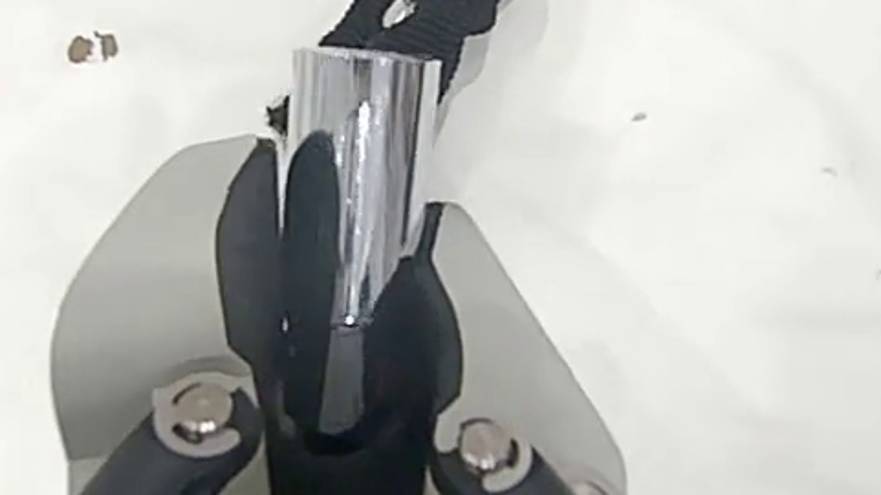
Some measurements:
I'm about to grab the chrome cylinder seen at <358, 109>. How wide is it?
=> Best guess: 1.7 centimeters.
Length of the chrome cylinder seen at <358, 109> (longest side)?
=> I'd guess 4.8 centimeters.
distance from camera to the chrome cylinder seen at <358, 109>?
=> I'd say 11.4 centimeters.
